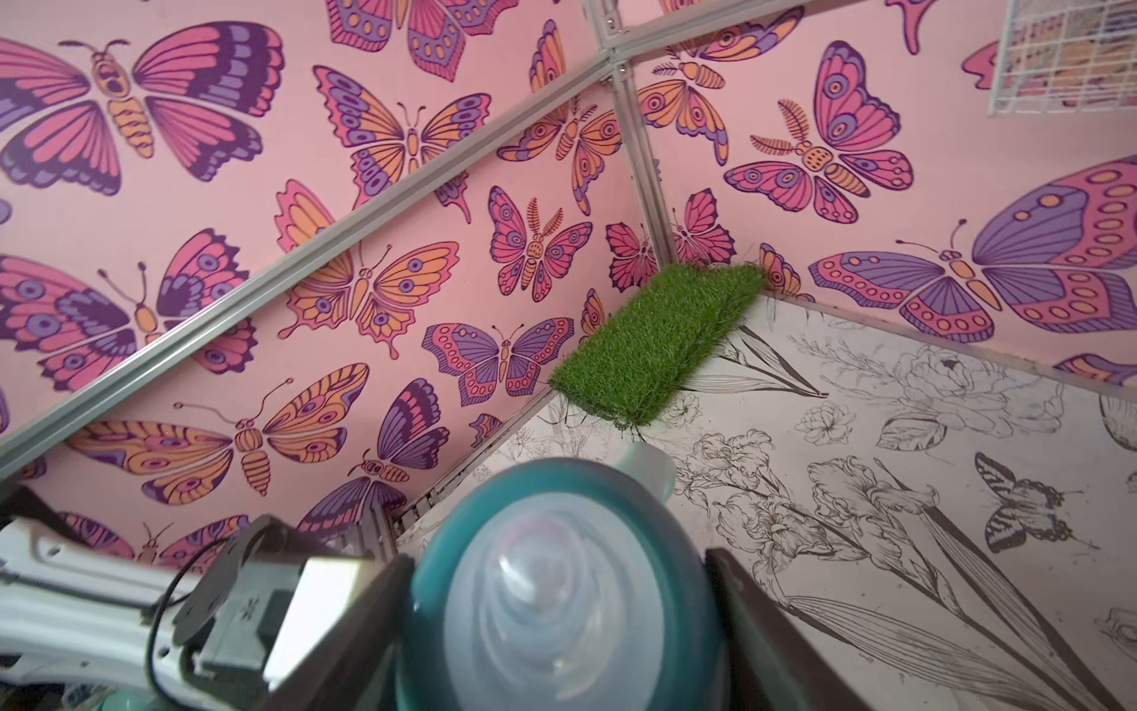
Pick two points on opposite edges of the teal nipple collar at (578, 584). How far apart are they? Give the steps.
Real span ≈ 6.1 cm
Endpoints: (411, 584), (710, 584)
Apparent span = 710 - 411 = 299 px
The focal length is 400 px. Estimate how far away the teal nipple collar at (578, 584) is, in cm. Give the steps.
Depth = focal length · real span / apparent span = 400 · 6.1 / 299 = 8.2 cm
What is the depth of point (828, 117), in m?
0.477
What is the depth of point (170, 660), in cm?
21.2
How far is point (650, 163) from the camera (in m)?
0.741
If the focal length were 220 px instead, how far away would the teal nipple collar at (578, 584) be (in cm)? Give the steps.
Depth = focal length · real span / apparent span = 220 · 6.1 / 299 = 4.5 cm
